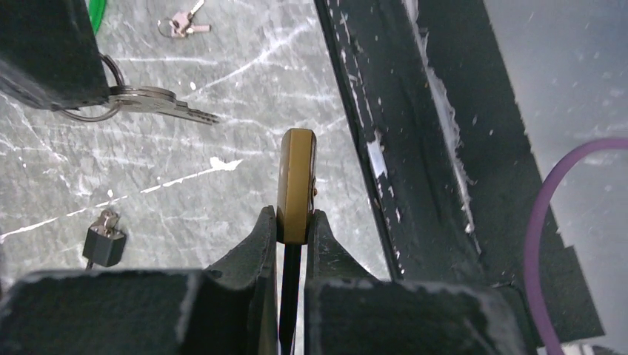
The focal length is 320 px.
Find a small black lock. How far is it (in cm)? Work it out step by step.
Position in the image: (104, 242)
Endpoints: (86, 236), (124, 244)
Apparent size = sqrt((124 - 86)^2 + (244 - 236)^2) = 39 px
Actual size ≈ 3.6 cm
Depth = focal length * actual size / apparent size = 320 * 3.6 / 39 = 29.5 cm
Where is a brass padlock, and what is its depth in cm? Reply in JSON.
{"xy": [296, 186], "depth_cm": 12.5}
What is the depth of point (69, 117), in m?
0.335
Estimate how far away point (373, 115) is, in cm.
26.8
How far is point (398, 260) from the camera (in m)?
0.262
